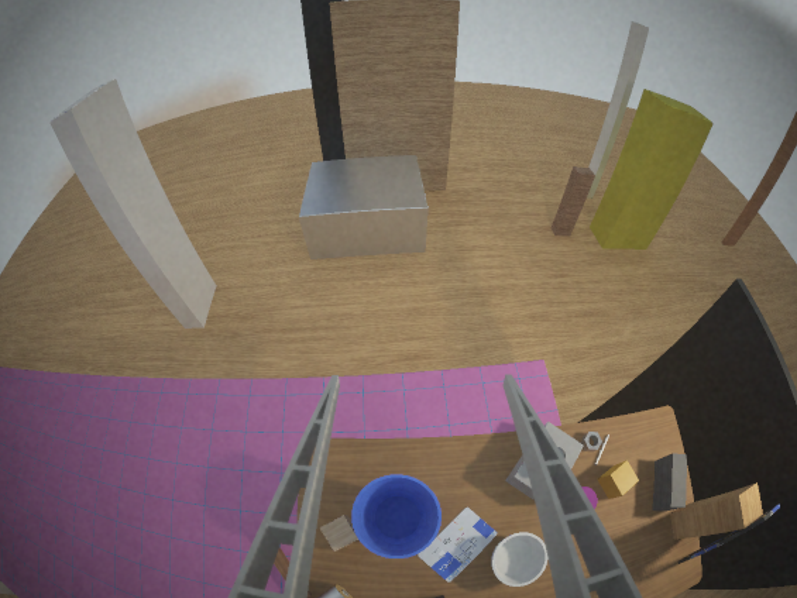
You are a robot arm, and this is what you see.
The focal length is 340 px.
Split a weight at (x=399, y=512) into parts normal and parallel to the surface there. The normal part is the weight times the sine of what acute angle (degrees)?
Approx. 90°.
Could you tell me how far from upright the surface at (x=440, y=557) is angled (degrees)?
Approx. 90°.
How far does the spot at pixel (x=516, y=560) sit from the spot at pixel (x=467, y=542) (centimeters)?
Approx. 6.8 cm.
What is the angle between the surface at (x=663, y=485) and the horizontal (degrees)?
Approx. 90°.
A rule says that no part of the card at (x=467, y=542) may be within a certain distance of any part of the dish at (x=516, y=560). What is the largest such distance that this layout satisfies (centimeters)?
Approx. 1.1 cm.
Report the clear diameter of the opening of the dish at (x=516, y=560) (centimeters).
Approx. 6.1 cm.
